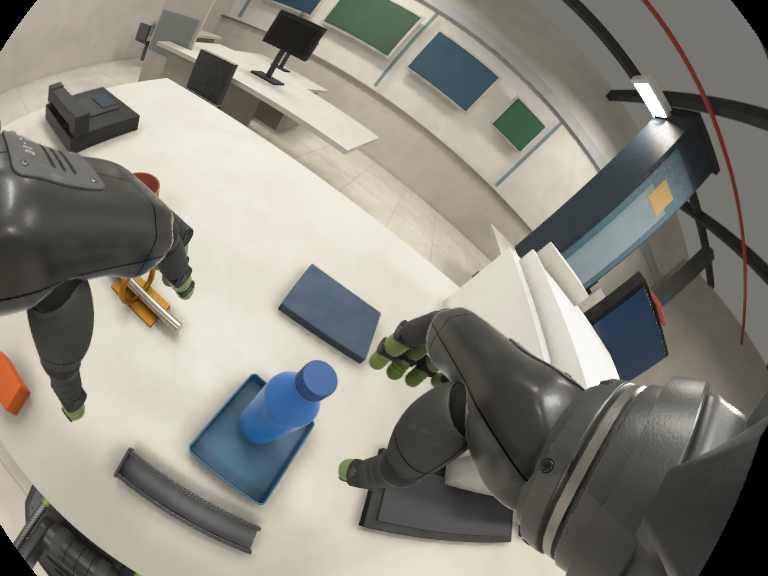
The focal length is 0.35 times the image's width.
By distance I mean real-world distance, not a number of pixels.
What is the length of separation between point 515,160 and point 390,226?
2.28 meters

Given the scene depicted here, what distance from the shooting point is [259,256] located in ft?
1.95

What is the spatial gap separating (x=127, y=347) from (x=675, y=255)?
6971 mm

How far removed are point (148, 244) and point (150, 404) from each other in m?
0.40

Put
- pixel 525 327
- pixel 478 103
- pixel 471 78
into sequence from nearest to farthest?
pixel 525 327, pixel 471 78, pixel 478 103

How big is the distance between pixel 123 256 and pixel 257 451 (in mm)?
416

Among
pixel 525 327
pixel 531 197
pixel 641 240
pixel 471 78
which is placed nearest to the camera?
pixel 525 327

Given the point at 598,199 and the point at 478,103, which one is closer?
the point at 598,199

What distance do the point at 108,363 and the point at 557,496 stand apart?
532 millimetres

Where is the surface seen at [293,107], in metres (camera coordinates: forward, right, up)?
(1.549, -0.637, 1.271)

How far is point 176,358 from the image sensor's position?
0.35 m

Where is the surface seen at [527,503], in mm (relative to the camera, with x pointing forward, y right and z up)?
(46, 36, -54)

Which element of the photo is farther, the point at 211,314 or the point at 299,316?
the point at 299,316

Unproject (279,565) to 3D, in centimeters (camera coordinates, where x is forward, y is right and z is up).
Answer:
(23.9, -16.2, -43.0)

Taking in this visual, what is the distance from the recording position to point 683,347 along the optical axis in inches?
99.56

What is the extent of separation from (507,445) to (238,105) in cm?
289.8

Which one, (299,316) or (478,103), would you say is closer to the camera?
(299,316)

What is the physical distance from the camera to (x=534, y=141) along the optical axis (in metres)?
3.09

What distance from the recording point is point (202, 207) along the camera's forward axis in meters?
0.56

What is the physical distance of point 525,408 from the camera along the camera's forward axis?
6.4 centimetres

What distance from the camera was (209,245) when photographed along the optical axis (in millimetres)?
518

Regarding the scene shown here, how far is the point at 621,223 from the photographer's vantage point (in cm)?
182.1

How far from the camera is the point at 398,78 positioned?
3.00m
